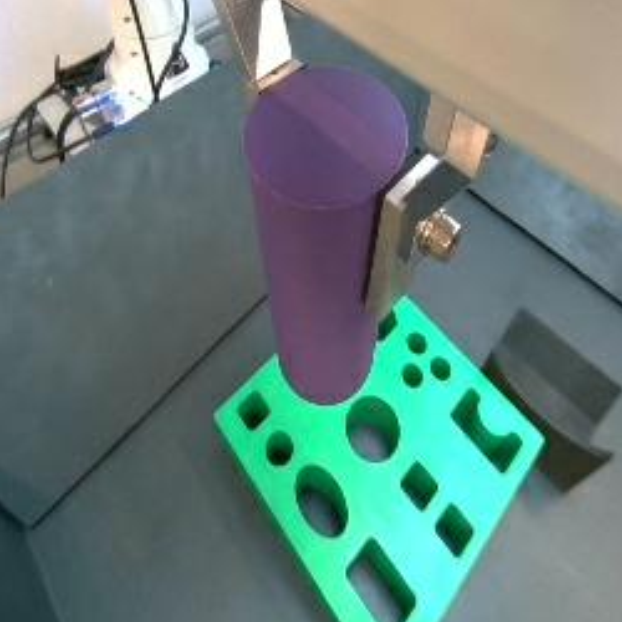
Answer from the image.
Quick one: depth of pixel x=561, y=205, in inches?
Relative to the camera, pixel x=561, y=205 sits at a depth of 23.5 in.

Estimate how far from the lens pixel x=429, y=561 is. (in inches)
Along the camera's viewing axis, pixel x=429, y=561 is 12.8 in out.

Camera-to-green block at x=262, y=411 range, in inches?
The range from the camera to the green block at x=262, y=411 is 16.3 in.

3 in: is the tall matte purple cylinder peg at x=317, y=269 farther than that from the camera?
Yep.

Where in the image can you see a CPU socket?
The camera can't see the CPU socket from here.

